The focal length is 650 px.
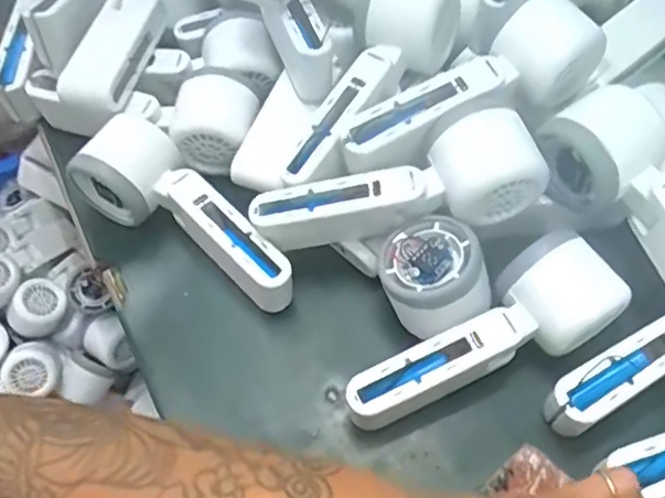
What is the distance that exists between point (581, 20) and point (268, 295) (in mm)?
244

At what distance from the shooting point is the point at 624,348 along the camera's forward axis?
34.7 centimetres

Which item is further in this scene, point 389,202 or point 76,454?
point 389,202

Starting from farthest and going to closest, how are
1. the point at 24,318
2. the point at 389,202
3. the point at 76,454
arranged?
the point at 24,318
the point at 389,202
the point at 76,454

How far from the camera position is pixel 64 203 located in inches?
32.31

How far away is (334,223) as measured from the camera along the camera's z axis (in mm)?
367

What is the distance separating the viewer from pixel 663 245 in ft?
1.14

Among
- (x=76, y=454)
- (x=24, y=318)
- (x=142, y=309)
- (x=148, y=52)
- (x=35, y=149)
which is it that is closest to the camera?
(x=76, y=454)

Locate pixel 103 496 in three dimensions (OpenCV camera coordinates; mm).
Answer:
(-92, 99, 258)

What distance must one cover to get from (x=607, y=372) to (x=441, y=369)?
90 millimetres

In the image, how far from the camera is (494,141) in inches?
13.91

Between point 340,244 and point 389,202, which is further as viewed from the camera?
point 340,244

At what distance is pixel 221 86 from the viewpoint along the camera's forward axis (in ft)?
1.39

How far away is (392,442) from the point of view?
36.5 centimetres

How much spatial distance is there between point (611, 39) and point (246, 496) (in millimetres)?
387

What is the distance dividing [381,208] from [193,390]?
0.545 ft

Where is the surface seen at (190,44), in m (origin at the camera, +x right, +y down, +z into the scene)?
(-0.106, -0.152, 0.479)

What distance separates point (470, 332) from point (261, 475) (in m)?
0.14

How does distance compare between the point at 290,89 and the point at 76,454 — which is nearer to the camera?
the point at 76,454

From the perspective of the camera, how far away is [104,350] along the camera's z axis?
2.477ft

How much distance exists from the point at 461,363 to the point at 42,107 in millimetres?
333

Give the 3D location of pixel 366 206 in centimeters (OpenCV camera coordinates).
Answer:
(1.9, -2.4, 36.0)

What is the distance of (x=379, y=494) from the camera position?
257mm
